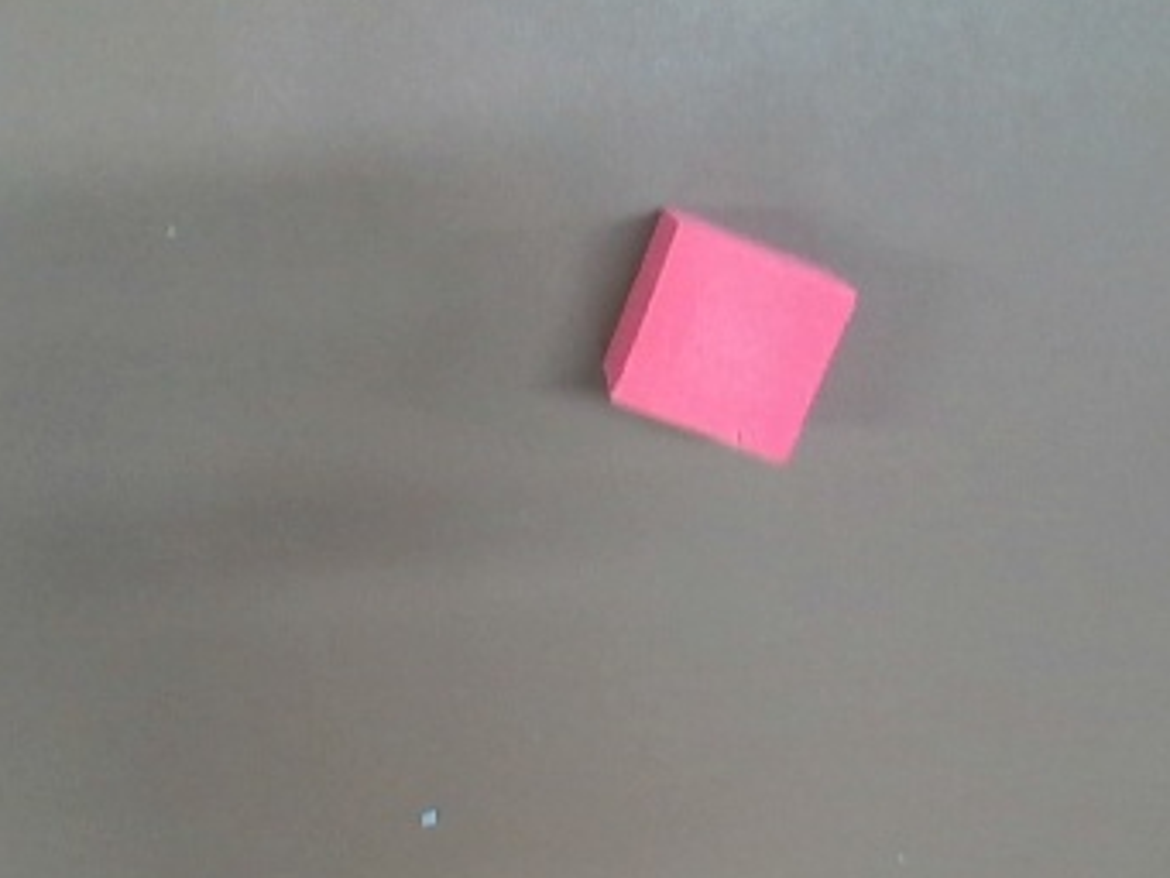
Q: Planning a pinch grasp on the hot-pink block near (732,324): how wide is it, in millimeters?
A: 66
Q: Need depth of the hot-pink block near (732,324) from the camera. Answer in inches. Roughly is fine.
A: 16
